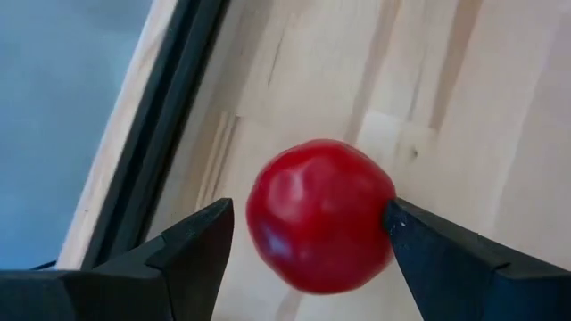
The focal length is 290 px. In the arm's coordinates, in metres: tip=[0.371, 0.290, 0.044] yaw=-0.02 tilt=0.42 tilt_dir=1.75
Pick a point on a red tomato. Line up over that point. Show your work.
Red tomato: pixel (318, 214)
Going straight down, the gripper lands at: (314, 213)
Offset right in the image ~ 0.002 m
Offset up in the image ~ 0.000 m
Image right, in the arm's axes = (cos(yaw), sin(yaw)) = (cos(-0.02), sin(-0.02)) = (1.000, -0.020)
Image up, in the arm's axes = (-sin(yaw), cos(yaw)) = (0.020, 1.000)
Move = offset right * image right + offset up * image up = 0.002 * (1.000, -0.020) + 0.000 * (0.020, 1.000) = (0.002, 0.000) m
Target = tip + move = (0.371, 0.290) + (0.002, 0.000) = (0.373, 0.290) m
Length of the move = sqrt(0.002**2 + 0.000**2) = 0.002 m
Lined up to begin with (within 0.02 m)? 0.002 < 0.02, so yes
